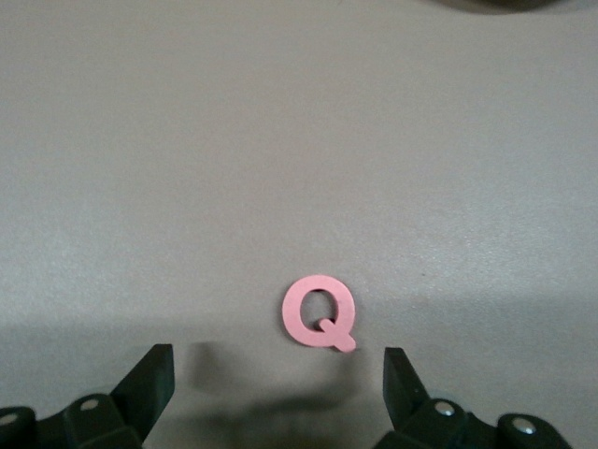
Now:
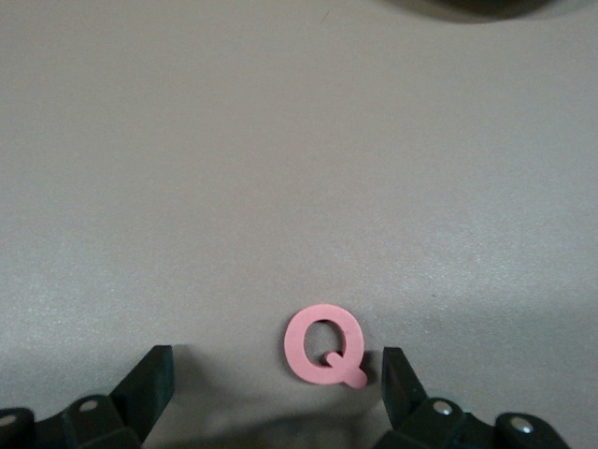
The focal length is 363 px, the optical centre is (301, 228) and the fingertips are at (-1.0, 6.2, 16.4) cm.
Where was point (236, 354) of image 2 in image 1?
[238, 315]
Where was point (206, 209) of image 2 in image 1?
[217, 180]
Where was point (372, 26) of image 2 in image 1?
[386, 11]
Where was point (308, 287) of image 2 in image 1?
[308, 259]
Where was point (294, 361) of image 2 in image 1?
[290, 324]
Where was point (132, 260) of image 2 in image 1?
[146, 223]
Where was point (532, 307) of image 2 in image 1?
[514, 291]
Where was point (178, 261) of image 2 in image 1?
[190, 227]
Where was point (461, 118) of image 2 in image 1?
[465, 108]
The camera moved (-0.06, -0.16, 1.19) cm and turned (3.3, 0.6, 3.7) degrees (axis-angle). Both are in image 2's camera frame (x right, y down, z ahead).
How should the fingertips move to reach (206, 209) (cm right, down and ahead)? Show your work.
Match in image 1: (217, 180)
Lens distortion: small
With the camera's turn undone = (217, 180) rotated by (-3.3, -0.6, -3.7) degrees = (211, 207)
Parallax in x = 211 - 206 = 5 px, too small to triangulate
Depth ≈ 16.6 cm
Right of the camera = (x - centre x) * depth / focal length = (206 - 301) * 16.6 / 363 = -4.3 cm
Down from the camera = (y - centre y) * depth / focal length = (209 - 228) * 16.6 / 363 = -0.9 cm
From the fingertips = (right, down, depth) - fingertips = (-4.3, -0.9, 16.6) - (-1.0, 6.2, 16.4) = (-3.3, -7.1, 0.2) cm
Would the fingertips close on that exact spot? no
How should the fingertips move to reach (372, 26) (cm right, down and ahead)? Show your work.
Match in image 1: (386, 11)
Lens distortion: small
With the camera's turn undone = (386, 11) rotated by (-3.3, -0.6, -3.7) degrees = (366, 34)
Parallax in y = 34 - 26 = 8 px, too small to triangulate
Depth ≈ 20.1 cm
Right of the camera = (x - centre x) * depth / focal length = (372 - 301) * 20.1 / 363 = 3.9 cm
Down from the camera = (y - centre y) * depth / focal length = (26 - 228) * 20.1 / 363 = -11.2 cm
From the fingertips = (right, down, depth) - fingertips = (3.9, -11.2, 20.1) - (-1.0, 6.2, 16.4) = (4.9, -17.4, 3.7) cm
Would the fingertips close on that exact spot? no
